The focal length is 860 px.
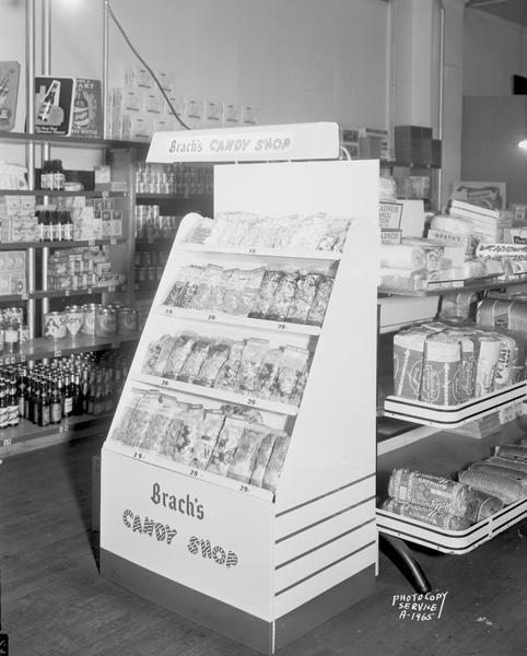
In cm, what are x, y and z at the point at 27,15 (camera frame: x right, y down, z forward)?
(-168, -223, 612)

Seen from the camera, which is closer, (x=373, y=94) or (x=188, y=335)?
(x=188, y=335)

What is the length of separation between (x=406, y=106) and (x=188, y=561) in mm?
7288

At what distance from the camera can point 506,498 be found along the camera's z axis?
3.96m

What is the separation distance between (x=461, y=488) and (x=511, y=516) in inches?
12.8

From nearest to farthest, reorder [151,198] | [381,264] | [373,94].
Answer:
1. [381,264]
2. [151,198]
3. [373,94]

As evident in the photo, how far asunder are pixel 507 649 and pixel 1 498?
2.89 metres

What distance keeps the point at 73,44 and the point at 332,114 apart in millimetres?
3139

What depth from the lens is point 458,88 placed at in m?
10.1

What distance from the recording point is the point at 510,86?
1162 centimetres

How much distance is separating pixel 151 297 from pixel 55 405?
143 centimetres

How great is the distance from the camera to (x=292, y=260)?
11.9 ft

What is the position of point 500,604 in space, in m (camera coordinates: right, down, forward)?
(0.99, 1.16, 3.60)

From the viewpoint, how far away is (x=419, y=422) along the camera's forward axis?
139 inches

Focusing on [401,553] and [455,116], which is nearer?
[401,553]

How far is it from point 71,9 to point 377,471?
440cm

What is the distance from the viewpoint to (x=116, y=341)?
20.4 ft

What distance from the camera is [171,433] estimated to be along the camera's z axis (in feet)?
11.6

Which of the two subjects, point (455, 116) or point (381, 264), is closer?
point (381, 264)

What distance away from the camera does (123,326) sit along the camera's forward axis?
641 cm

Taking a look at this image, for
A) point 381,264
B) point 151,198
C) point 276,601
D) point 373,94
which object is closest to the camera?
point 276,601

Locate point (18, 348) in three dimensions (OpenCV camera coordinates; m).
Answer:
(-1.65, 0.14, 5.75)

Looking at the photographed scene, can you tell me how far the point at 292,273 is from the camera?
346cm
